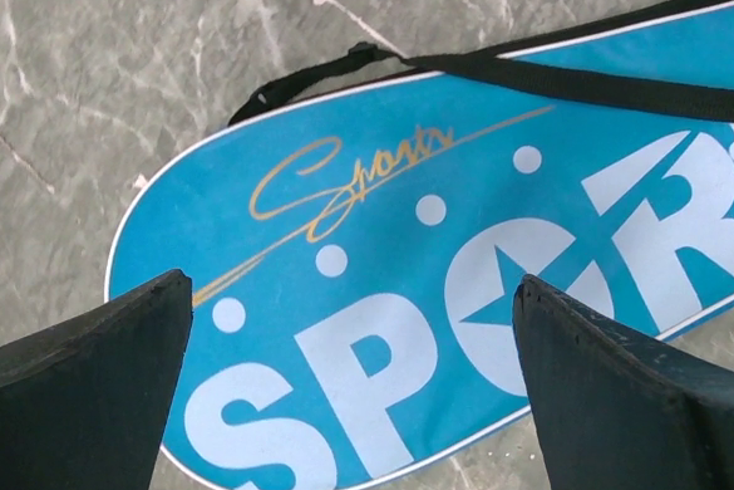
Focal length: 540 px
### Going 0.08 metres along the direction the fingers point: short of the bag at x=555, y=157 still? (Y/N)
Y

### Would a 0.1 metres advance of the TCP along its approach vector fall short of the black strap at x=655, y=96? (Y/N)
Y

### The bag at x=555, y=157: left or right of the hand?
right

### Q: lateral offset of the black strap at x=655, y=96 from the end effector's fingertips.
0.167 metres right

